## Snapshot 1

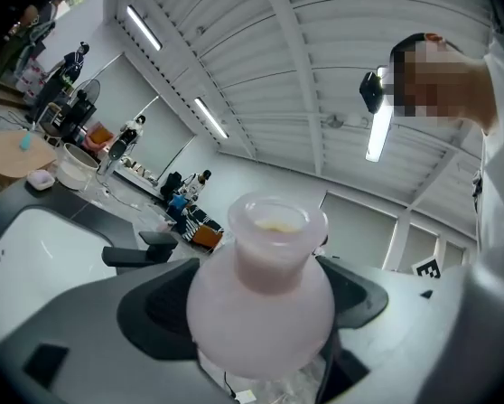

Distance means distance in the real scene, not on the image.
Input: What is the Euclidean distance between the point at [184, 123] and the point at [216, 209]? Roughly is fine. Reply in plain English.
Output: Around 2.9 meters.
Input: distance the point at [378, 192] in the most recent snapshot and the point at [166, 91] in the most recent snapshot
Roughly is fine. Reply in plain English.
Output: The distance is about 5.7 meters.
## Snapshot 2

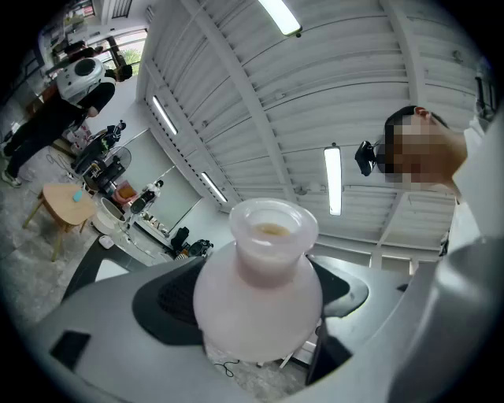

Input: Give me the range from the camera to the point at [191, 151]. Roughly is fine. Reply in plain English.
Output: Approximately 3.3 meters.
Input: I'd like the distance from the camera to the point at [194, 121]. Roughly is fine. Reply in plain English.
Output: The depth is 2.3 meters.
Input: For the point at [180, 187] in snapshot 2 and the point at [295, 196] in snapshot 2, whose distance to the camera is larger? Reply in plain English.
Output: The point at [180, 187] in snapshot 2 is farther.
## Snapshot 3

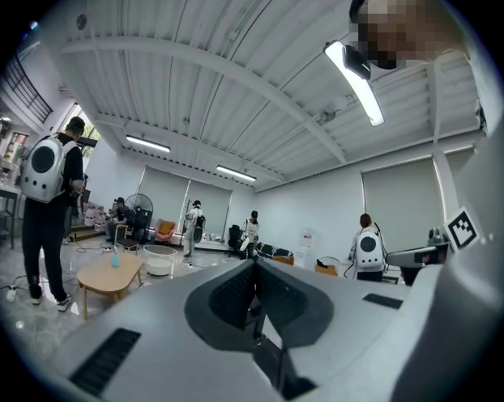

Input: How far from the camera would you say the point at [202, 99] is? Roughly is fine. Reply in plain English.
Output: Close to 1.5 meters.
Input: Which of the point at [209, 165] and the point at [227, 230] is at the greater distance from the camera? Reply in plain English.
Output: I think the point at [227, 230].
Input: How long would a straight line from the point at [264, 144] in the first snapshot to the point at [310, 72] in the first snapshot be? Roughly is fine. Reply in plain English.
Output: Estimated: 2.1 meters.
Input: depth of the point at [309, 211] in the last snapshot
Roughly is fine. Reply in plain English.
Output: 3.0 meters.
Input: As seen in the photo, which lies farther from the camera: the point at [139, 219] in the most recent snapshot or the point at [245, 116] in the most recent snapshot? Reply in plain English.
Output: The farther one is the point at [139, 219] in the most recent snapshot.
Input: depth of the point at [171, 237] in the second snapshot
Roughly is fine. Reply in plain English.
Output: Roughly 3.8 meters.
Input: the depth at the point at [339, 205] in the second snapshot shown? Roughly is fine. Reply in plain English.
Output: Around 1.6 meters.
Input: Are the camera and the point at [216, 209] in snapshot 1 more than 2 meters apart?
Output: Yes.
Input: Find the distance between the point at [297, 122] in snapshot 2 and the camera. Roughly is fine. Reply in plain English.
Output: Close to 1.4 meters.
